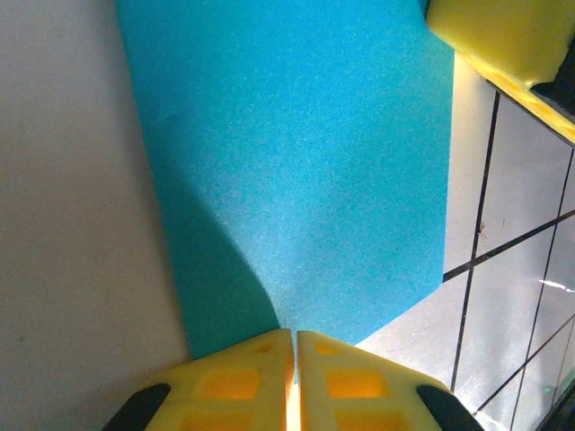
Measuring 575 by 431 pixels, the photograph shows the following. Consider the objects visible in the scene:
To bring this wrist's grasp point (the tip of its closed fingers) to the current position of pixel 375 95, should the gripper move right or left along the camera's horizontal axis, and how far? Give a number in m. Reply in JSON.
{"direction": "right", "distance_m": 0.022}

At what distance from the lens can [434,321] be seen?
14.0 centimetres

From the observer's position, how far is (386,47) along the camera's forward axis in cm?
9.0

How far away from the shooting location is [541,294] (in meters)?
0.221

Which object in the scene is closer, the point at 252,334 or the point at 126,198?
the point at 126,198

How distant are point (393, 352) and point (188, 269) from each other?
8.9 cm

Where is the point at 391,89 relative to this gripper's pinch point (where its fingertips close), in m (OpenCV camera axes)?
(0.027, -0.069, 0.001)

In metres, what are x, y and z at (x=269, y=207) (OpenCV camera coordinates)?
(-0.004, -0.002, 0.079)

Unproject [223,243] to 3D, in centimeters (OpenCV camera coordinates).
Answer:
(-1.3, 0.5, 7.5)

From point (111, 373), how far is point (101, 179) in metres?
0.037

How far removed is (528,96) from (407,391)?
0.076 meters

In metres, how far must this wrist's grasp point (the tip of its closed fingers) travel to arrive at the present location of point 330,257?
0.026

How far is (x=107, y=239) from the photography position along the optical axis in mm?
60

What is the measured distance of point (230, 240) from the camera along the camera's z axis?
0.247ft

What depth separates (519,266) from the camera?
0.186 m

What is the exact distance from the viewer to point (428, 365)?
0.147 metres

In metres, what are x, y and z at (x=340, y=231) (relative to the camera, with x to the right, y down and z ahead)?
(0.014, 0.004, 0.095)

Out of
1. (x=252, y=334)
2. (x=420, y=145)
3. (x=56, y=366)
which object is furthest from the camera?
(x=420, y=145)

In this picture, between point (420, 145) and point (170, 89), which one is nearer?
point (170, 89)

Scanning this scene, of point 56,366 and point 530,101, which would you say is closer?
point 56,366

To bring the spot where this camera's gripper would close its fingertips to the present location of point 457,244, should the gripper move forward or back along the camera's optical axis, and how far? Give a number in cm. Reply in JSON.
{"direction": "forward", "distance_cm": 4.4}

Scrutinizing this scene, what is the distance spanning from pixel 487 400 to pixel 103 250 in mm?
232

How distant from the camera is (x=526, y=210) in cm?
17.3

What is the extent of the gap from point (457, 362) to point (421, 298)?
0.060 meters

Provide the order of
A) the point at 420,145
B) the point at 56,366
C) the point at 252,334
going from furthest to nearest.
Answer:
1. the point at 420,145
2. the point at 252,334
3. the point at 56,366

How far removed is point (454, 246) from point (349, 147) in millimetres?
73

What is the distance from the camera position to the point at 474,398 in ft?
0.625
